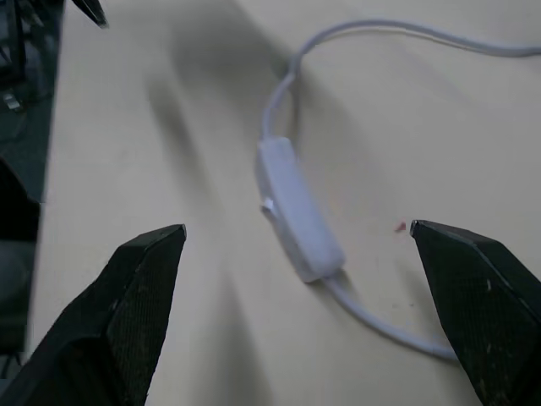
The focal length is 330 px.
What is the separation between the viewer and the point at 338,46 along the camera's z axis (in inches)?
10.13

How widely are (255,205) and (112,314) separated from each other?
0.12 metres

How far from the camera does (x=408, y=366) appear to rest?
0.406ft

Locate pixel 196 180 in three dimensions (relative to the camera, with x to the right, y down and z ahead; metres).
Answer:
(-0.039, -0.013, 0.189)

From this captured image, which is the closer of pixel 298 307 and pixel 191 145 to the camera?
pixel 298 307

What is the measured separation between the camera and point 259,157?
0.17m

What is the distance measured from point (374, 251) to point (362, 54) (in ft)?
0.55

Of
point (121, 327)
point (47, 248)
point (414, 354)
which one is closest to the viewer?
point (121, 327)

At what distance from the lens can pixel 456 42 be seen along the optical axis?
24.6 cm

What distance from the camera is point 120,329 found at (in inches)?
2.39

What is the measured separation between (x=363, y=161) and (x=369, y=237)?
0.05 metres

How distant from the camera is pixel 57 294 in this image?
0.15 m

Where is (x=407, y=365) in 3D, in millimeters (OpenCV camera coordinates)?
(53, 61, 124)

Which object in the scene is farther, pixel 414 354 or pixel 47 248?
pixel 47 248

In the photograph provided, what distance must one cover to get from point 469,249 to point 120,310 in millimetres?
74

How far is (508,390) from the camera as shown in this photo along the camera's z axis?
0.06 metres

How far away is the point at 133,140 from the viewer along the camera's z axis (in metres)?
0.21

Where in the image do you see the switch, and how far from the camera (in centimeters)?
(298,211), 14.9 centimeters
